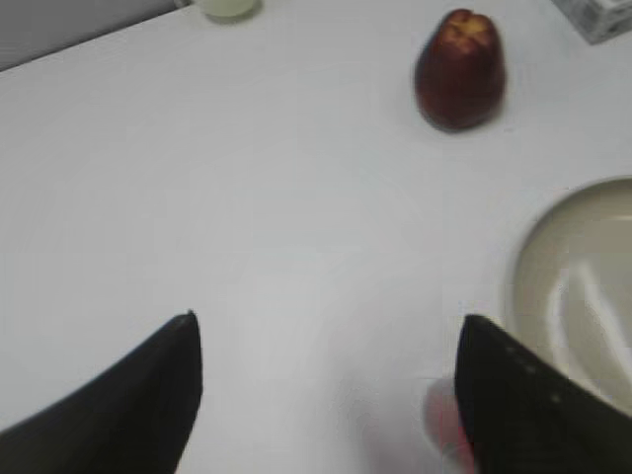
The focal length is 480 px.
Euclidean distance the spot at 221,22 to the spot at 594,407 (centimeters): 43.8
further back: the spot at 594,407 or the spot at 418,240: spot at 418,240
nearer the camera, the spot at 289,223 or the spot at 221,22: spot at 289,223
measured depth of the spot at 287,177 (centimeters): 38.1
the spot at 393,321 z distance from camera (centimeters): 33.6
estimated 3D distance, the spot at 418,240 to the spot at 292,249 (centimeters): 9.2
